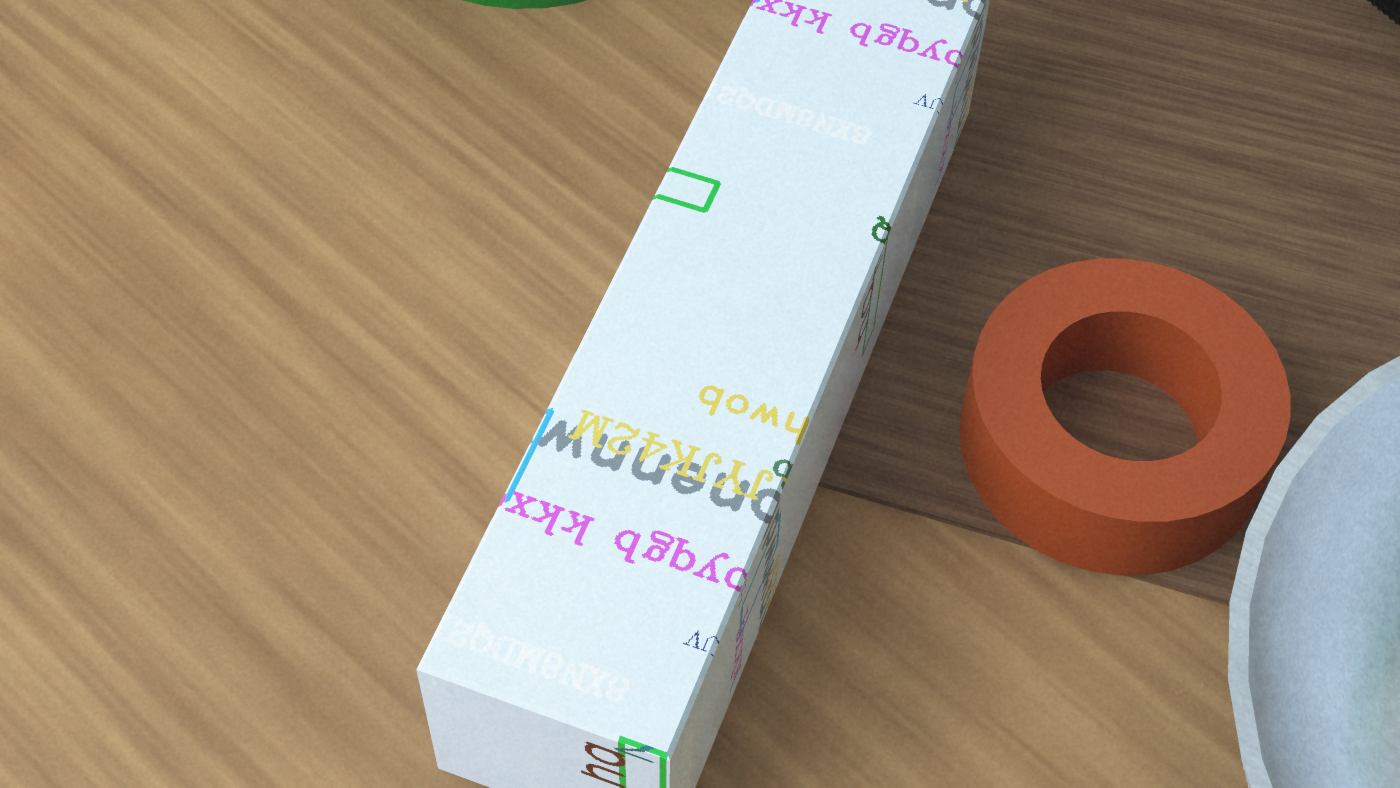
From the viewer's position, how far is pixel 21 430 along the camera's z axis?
0.380 meters

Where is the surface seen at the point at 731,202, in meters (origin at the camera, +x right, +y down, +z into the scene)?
(0.006, -0.034, 0.361)

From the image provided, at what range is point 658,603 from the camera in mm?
317

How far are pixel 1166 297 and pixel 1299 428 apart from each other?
0.120ft

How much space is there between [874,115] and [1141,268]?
0.057 m

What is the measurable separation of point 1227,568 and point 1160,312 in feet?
0.156

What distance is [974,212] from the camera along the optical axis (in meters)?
0.411

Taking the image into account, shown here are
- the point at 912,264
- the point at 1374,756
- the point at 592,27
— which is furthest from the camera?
the point at 592,27

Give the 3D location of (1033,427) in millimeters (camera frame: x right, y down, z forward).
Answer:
(58, 6, 360)

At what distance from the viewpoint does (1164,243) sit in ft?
1.336

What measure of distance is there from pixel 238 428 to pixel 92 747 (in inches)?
2.59

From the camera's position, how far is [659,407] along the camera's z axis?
1.107 ft

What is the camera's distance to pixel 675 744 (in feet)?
1.001

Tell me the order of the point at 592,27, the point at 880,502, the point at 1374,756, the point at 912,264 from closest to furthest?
the point at 1374,756 < the point at 880,502 < the point at 912,264 < the point at 592,27

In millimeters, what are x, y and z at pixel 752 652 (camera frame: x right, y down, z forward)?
(9, 45, 358)

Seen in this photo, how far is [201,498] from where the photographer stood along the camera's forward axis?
0.373 metres

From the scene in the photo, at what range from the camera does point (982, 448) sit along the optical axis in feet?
1.197

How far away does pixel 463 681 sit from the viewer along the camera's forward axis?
0.310 metres

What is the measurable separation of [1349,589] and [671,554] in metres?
0.115

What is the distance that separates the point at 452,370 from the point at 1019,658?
0.118 metres

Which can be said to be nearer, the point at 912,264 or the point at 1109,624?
the point at 1109,624

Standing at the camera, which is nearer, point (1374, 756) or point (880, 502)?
point (1374, 756)

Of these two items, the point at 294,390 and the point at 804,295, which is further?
the point at 294,390
